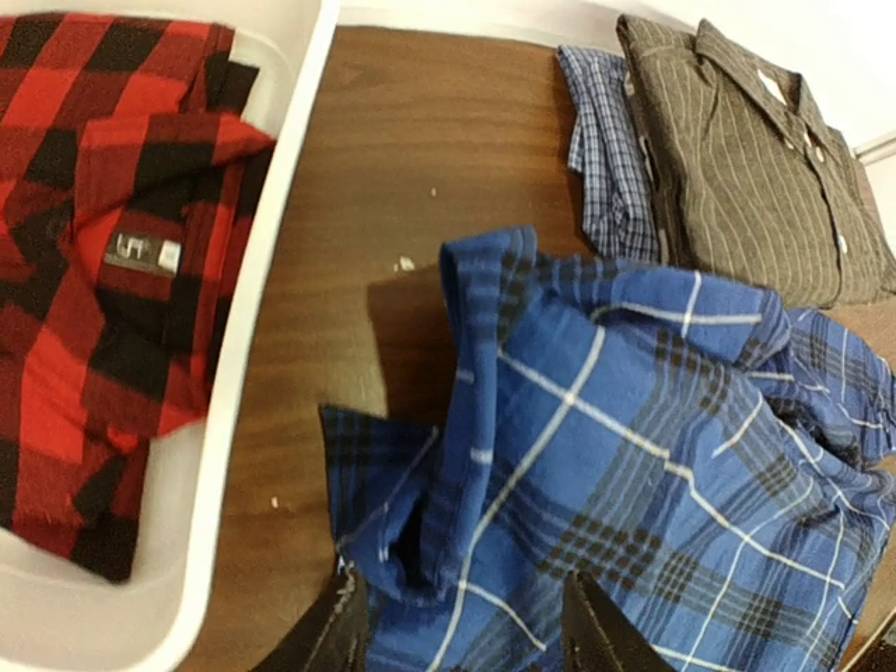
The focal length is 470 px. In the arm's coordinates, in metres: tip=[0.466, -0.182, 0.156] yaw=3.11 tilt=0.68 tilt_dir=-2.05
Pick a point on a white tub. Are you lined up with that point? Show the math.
White tub: at (109, 619)
Spot straight below the gripper: (380, 512)
Offset right in the image ≈ -0.126 m
Offset up in the image ≈ -0.055 m
Image right, in the arm's axes = (cos(yaw), sin(yaw)) = (cos(3.11), sin(3.11)) = (-1.000, 0.032)
Image up, in the arm's axes = (-sin(yaw), cos(yaw)) = (-0.032, -1.000)
Move = offset right × image right + offset up × image up = -0.126 × (-1.000, 0.032) + (-0.055) × (-0.032, -1.000) = (0.128, 0.051) m
Goal = tip + move = (0.466, -0.182) + (0.128, 0.051) = (0.594, -0.131) m
Distance to move = √(0.128² + 0.051²) = 0.138 m
Lined up (within 0.02 m)? 0.138 ≥ 0.02, so no
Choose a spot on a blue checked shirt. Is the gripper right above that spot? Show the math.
Blue checked shirt: at (605, 153)
Spot straight below the gripper: (380, 512)
Offset right in the image ≈ 0.136 m
Offset up in the image ≈ 0.210 m
Image right, in the arm's axes = (cos(yaw), sin(yaw)) = (cos(3.11), sin(3.11)) = (-1.000, 0.032)
Image up, in the arm's axes = (-sin(yaw), cos(yaw)) = (-0.032, -1.000)
Move = offset right × image right + offset up × image up = 0.136 × (-1.000, 0.032) + 0.210 × (-0.032, -1.000) = (-0.143, -0.206) m
Goal = tip + move = (0.466, -0.182) + (-0.143, -0.206) = (0.323, -0.388) m
Distance to move = √((-0.143)² + (-0.206)²) = 0.251 m
Lined up (within 0.02 m)? 0.251 ≥ 0.02, so no
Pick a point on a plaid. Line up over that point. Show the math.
Plaid: at (661, 433)
Spot straight below the gripper: (380, 512)
Offset right in the image ≈ 0.131 m
Offset up in the image ≈ 0.033 m
Image right, in the arm's axes = (cos(yaw), sin(yaw)) = (cos(3.11), sin(3.11)) = (-1.000, 0.032)
Image up, in the arm's axes = (-sin(yaw), cos(yaw)) = (-0.032, -1.000)
Move = offset right × image right + offset up × image up = 0.131 × (-1.000, 0.032) + 0.033 × (-0.032, -1.000) = (-0.132, -0.029) m
Goal = tip + move = (0.466, -0.182) + (-0.132, -0.029) = (0.334, -0.211) m
Distance to move = √((-0.132)² + (-0.029)²) = 0.135 m
Lined up before moving (within 0.02 m)? 0.135 ≥ 0.02, so no
